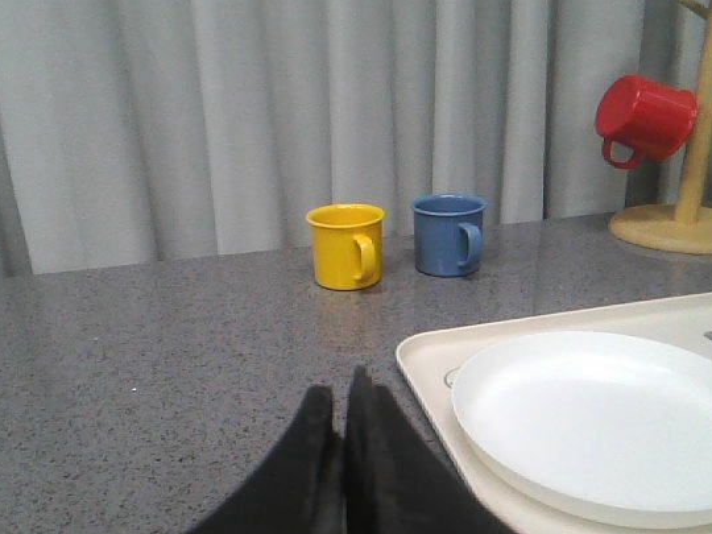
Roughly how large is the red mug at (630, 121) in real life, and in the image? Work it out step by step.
Actual size ≈ 9.7 cm
Edge pixels: (598, 112), (686, 139)
Apparent size = sqrt((686 - 598)^2 + (139 - 112)^2) = 92 px
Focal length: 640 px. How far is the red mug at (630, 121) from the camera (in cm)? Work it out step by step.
Distance = focal length * actual size / apparent size = 640 * 9.7 / 92 = 67.5 cm
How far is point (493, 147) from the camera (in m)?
0.786
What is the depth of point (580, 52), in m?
0.751
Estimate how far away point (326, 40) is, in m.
0.703
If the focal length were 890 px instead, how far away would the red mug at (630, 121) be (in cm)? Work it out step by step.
Distance = focal length * actual size / apparent size = 890 * 9.7 / 92 = 93.8 cm
